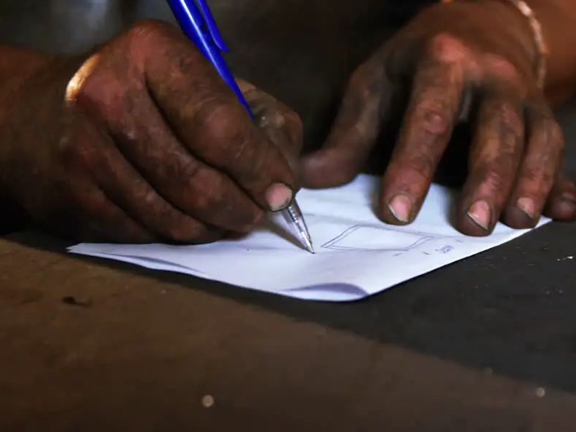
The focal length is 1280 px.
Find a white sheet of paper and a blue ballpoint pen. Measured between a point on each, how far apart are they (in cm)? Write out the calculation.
White sheet of paper: at (337, 249), depth ≈ 48.7 cm
Blue ballpoint pen: at (207, 41), depth ≈ 51.3 cm
Difference in the image plane ≈ 9.8 cm
Depth difference = 51.3 - 48.7 = 2.6 cm
Straight-line distance = √(difference in the image plane² + depth difference²) = √(9.8² + 2.6²) = 10.1 cm
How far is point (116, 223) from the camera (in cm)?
48.1
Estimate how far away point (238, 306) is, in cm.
43.4
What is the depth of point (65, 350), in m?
0.40
